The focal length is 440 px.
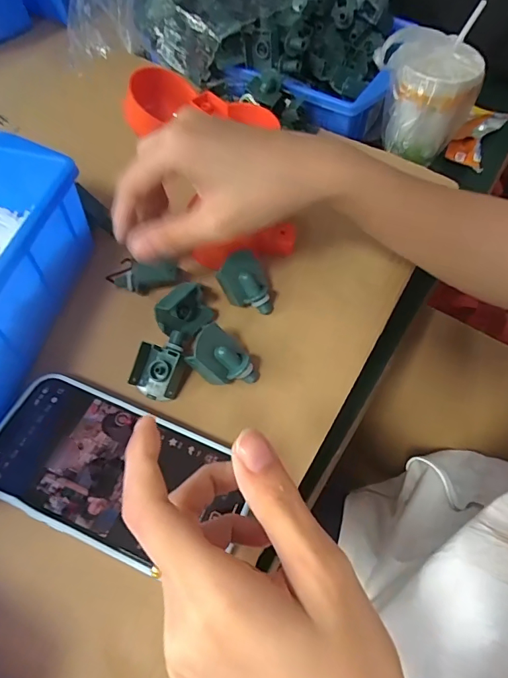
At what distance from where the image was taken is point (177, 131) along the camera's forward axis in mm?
229

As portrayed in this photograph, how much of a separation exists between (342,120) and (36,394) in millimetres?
344

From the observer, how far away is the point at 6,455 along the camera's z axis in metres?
0.24

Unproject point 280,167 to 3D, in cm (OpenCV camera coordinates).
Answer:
(1.4, -9.2, 24.0)

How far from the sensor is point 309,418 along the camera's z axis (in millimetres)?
273

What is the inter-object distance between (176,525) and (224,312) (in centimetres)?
19.2

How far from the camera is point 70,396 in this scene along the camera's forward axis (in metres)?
0.26

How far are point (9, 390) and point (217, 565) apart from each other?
0.621 feet

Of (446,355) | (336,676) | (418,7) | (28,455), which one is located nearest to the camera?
(336,676)

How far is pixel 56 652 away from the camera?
0.677ft

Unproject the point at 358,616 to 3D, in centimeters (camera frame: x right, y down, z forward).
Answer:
(3.4, 9.1, 13.9)

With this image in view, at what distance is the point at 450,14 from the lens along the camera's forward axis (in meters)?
0.58

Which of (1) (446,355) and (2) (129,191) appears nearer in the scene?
(2) (129,191)

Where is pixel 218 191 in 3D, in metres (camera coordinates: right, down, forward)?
(-0.019, -0.078, 0.238)

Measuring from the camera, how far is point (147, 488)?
14.5 centimetres

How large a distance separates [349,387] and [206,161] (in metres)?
0.16

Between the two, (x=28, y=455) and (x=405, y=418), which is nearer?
(x=28, y=455)

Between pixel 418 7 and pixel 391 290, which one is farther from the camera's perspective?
pixel 418 7

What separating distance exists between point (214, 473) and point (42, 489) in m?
0.11

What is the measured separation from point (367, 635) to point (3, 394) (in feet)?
0.75

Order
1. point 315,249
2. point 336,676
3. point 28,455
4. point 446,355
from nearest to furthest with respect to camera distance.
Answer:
1. point 336,676
2. point 28,455
3. point 315,249
4. point 446,355

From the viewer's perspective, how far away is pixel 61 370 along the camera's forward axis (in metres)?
0.29

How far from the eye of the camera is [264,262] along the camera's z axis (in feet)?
1.11
